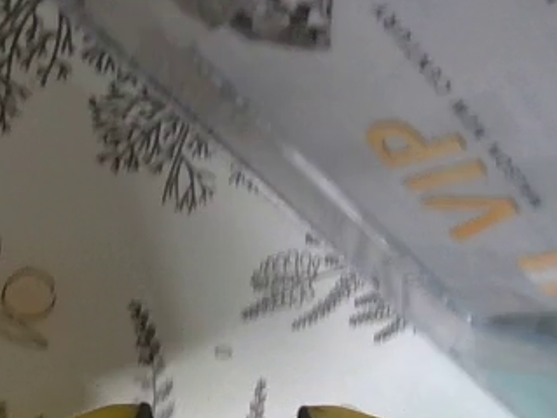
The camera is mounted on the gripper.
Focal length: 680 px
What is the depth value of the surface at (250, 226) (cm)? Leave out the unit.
10.9
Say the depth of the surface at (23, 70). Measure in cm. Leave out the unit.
8.6
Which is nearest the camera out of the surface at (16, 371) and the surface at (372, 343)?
surface at (16, 371)
